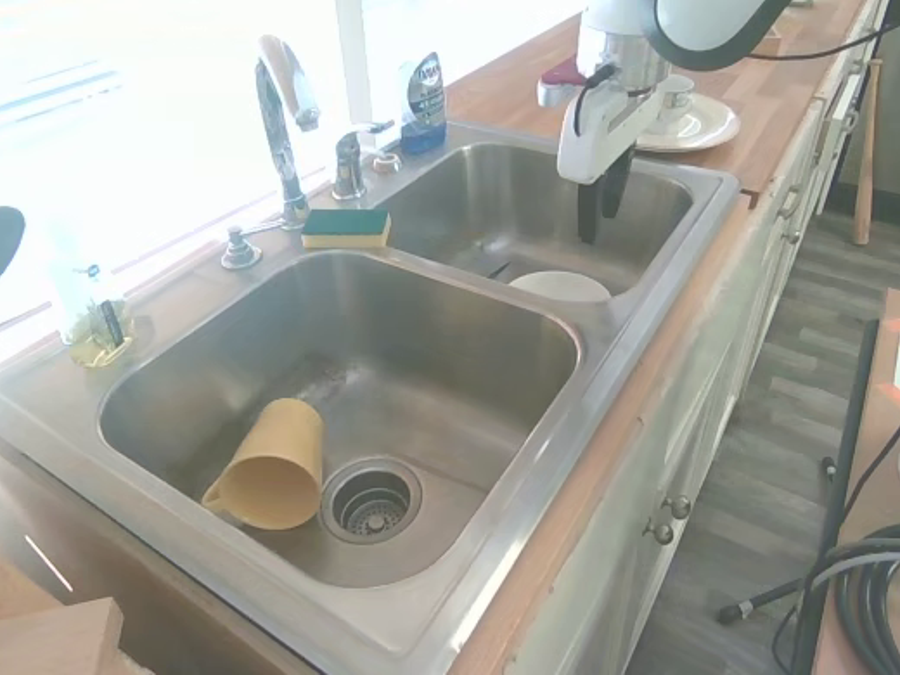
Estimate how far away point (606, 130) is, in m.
0.630
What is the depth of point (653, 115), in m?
0.743
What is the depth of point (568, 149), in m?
0.618
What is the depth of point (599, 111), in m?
0.596
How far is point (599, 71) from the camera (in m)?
0.612
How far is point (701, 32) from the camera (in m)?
0.485
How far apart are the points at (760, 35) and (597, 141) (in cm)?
16.4
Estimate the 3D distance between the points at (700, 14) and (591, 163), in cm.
16.8
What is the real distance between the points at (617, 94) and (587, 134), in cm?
5.2
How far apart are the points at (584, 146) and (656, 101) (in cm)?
17.8
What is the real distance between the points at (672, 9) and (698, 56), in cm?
4.0
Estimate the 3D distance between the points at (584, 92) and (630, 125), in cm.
11.3
